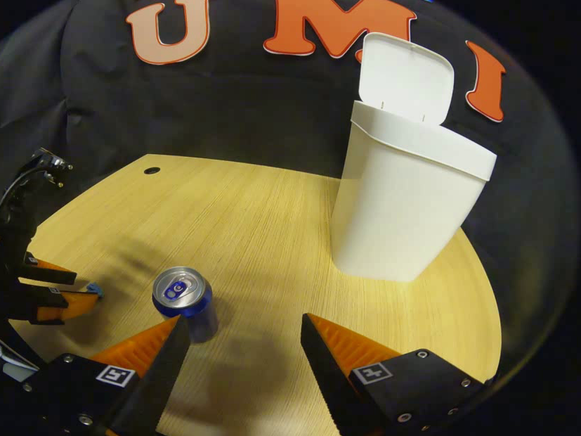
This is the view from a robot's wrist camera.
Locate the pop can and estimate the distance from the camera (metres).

(182,294), 0.163 m

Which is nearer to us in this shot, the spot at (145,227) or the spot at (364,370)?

the spot at (364,370)

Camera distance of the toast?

not visible

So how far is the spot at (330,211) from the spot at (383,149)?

~0.276 m

